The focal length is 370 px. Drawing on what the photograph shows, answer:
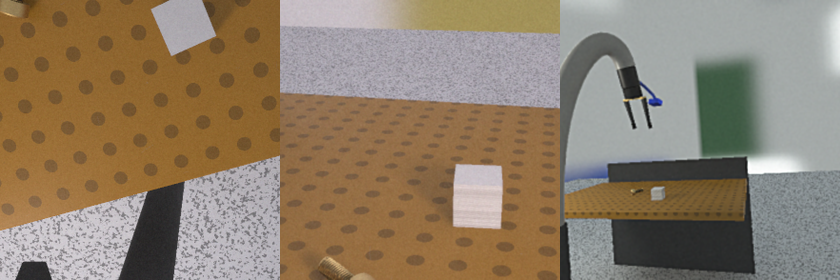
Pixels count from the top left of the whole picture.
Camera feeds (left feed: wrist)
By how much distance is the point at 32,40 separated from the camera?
1.408ft

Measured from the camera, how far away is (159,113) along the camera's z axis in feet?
1.411

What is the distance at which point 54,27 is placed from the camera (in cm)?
42.1

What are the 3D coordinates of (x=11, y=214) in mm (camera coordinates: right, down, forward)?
(-162, 96, 501)

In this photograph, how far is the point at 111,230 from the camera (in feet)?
3.963

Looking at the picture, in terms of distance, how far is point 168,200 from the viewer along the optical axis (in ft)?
2.685

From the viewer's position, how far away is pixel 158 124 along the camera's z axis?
1.424 ft

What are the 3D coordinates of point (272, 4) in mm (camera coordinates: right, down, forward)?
(138, -142, 376)

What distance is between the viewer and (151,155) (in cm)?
44.7

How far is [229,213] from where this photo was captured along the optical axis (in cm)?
112.7

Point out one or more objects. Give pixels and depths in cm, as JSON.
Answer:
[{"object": "cube", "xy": [184, 22], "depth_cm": 35.1}]
